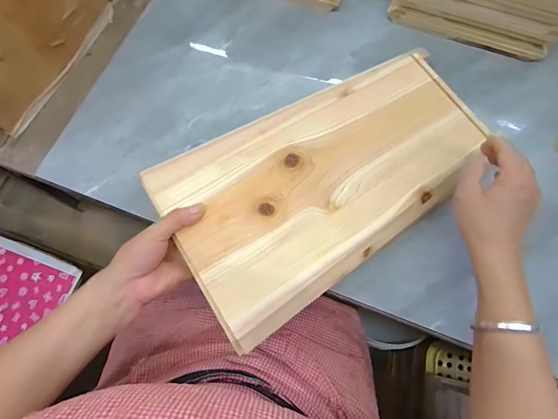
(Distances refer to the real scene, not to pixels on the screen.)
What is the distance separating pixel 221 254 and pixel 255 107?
0.855 feet

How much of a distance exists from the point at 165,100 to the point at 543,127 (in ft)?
1.941

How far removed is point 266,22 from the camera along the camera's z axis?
0.607 m

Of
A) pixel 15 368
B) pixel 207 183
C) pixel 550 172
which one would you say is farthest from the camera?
pixel 550 172

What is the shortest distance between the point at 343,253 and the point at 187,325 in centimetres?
26.4

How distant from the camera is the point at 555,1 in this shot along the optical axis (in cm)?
46.5

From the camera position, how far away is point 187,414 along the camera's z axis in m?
0.248

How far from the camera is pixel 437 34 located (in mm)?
583

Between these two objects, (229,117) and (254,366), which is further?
(229,117)

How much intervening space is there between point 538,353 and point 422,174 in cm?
22.8

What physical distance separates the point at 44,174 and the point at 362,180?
461mm

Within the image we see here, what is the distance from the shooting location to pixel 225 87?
22.18 inches

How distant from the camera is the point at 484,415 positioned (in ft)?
1.038

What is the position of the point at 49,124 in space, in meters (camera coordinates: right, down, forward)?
(-0.370, -0.138, 0.567)

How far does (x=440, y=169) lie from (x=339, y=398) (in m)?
0.324

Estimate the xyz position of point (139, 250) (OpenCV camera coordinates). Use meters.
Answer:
(-0.152, 0.045, 0.381)

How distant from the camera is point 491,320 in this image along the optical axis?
1.120 ft

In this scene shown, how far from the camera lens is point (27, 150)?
0.555m

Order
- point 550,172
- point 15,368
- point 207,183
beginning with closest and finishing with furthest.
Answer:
point 15,368 → point 207,183 → point 550,172

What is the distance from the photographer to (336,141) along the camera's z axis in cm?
46.0

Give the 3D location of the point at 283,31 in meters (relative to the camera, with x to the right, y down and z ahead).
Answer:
(0.009, -0.306, 0.598)

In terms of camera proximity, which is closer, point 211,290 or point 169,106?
point 211,290

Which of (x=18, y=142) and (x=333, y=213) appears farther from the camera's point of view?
(x=18, y=142)
